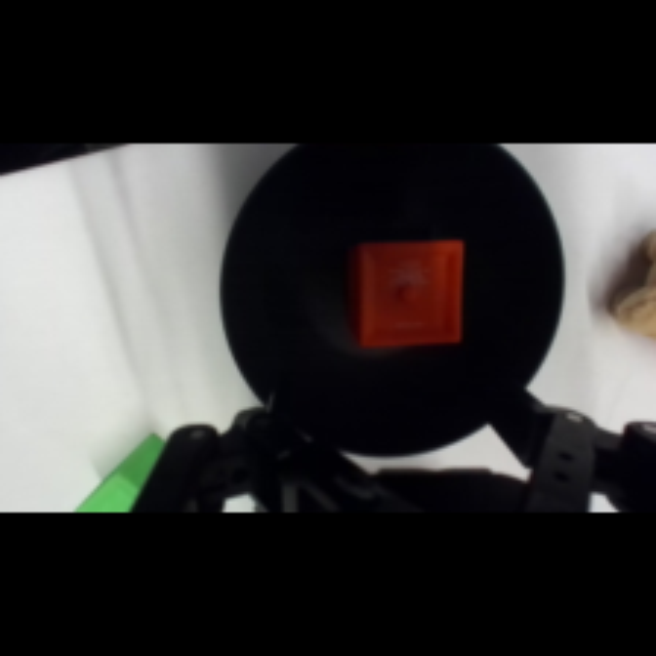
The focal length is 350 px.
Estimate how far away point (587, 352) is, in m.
0.25
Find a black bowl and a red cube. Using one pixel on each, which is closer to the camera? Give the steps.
Black bowl: pixel (294, 235), depth ≈ 22.1 cm
Red cube: pixel (411, 294), depth ≈ 18.9 cm
Comparison: 18.9 < 22.1
Closer to the camera: red cube
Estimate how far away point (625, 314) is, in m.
0.22
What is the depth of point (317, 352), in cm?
23.7
